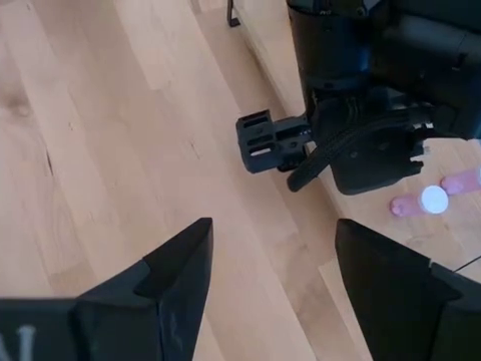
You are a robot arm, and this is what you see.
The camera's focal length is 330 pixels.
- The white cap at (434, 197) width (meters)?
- around 0.028 m
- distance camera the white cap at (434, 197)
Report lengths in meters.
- around 0.301 m
